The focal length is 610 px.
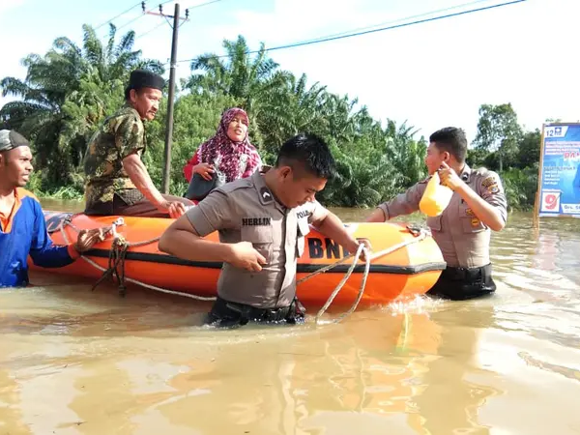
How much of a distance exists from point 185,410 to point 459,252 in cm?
274

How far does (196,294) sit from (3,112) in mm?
24506

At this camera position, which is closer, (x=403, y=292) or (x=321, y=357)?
(x=321, y=357)

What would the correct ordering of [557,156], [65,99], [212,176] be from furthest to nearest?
[65,99] > [557,156] > [212,176]

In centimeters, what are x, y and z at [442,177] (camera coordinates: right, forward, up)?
(95, 381, 25)

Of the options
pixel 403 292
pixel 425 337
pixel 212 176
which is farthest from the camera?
pixel 212 176

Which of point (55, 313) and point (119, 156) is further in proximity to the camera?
point (119, 156)

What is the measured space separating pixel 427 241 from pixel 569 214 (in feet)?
31.0

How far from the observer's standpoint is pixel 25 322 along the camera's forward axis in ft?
10.6

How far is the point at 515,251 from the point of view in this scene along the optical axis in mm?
8147

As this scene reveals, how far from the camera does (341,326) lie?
346cm

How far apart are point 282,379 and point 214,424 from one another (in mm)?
525

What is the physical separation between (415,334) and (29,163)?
2.41 m

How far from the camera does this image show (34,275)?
15.9 ft

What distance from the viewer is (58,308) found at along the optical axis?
3.63 meters

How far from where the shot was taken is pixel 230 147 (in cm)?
492

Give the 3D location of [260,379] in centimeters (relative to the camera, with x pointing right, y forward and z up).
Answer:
(-12, 243, -65)

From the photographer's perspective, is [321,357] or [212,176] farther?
[212,176]

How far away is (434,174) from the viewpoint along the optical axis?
3878 millimetres

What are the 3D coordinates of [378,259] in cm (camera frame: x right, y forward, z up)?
(56, 385, -27)

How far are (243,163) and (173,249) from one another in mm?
2245

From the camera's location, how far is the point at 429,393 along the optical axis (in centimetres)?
235

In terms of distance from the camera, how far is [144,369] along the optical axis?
2477mm
